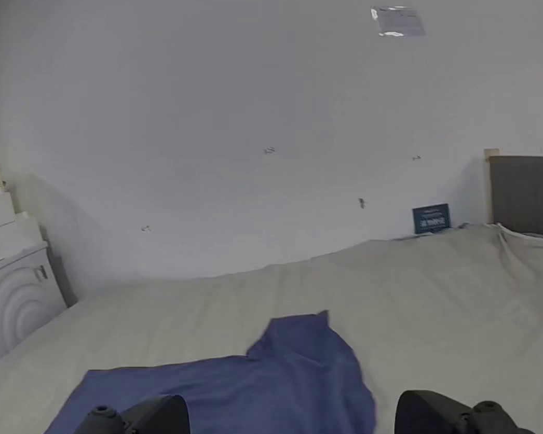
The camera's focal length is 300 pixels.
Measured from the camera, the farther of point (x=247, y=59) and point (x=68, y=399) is point (x=247, y=59).
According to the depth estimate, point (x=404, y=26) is 107.3 cm from the camera.
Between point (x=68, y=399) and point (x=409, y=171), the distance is 139.9 cm.
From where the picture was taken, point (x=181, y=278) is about 133.4 cm away.
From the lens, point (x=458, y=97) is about 109.4 cm away.
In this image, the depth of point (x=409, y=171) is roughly 117.2 cm.
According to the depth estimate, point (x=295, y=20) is 112.4 cm from the camera.
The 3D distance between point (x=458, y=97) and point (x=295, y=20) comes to 78.8 cm.
